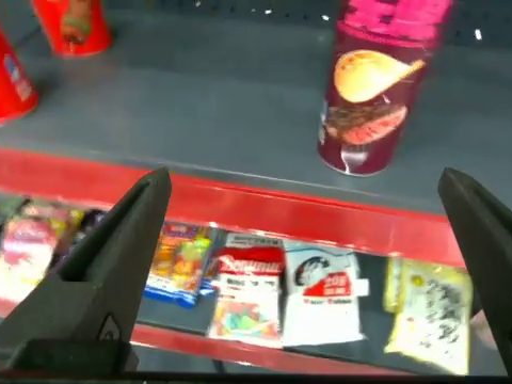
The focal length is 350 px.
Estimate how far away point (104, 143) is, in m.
0.301
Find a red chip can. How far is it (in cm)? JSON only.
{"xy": [387, 28], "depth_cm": 19.9}
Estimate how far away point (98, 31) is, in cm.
39.6
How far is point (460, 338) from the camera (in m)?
0.601
